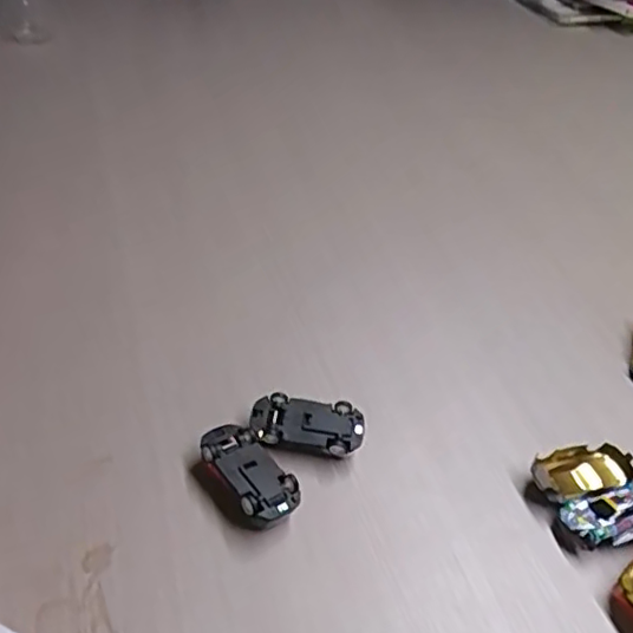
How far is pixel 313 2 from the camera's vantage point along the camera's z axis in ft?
3.527

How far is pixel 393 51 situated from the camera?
3.595 ft

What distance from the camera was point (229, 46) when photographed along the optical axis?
1.042 m

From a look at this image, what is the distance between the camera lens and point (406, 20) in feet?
3.450

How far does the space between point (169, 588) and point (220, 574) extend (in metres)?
0.025

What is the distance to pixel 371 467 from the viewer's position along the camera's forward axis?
0.392 meters

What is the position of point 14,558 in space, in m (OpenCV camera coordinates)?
(-0.150, 0.120, 0.331)

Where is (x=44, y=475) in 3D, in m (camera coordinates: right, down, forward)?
(-0.150, 0.088, 0.367)

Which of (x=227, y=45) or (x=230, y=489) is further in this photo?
(x=227, y=45)

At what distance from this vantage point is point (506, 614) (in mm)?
333

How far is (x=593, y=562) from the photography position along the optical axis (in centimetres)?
35.7

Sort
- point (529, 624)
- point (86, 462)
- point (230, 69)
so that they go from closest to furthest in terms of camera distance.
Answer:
point (529, 624)
point (86, 462)
point (230, 69)

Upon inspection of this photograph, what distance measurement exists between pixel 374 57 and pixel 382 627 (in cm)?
96.2

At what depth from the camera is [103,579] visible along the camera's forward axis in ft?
1.066

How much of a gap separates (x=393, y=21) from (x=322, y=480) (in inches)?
35.16

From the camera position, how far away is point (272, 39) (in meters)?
1.068

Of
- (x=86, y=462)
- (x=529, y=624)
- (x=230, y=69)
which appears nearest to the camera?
(x=529, y=624)

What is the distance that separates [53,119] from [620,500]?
0.662 meters

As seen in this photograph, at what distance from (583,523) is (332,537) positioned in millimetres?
135

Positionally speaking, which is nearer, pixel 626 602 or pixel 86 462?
pixel 626 602

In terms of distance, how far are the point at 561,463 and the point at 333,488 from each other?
13.8cm

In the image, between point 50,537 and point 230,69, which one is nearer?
point 50,537

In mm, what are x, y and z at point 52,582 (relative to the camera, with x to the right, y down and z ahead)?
(-128, 129, 322)
